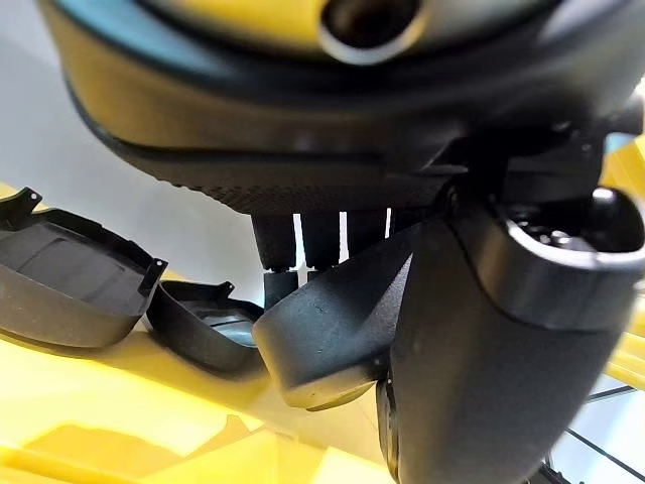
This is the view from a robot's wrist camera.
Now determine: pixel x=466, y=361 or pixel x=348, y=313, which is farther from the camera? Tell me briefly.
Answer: For pixel x=466, y=361 versus pixel x=348, y=313, the deeper object is pixel x=348, y=313.
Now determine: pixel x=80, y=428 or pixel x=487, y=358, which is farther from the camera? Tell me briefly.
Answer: For pixel x=80, y=428 versus pixel x=487, y=358, the deeper object is pixel x=80, y=428.
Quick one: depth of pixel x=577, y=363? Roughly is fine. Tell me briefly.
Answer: The depth of pixel x=577, y=363 is 62 millimetres.
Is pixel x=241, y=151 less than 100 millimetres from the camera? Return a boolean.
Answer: true
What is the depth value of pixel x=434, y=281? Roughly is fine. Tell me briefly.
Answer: The photo places pixel x=434, y=281 at a depth of 75 millimetres.
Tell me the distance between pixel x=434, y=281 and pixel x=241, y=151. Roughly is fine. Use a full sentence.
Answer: Measured point to point, pixel x=434, y=281 and pixel x=241, y=151 are 53 millimetres apart.
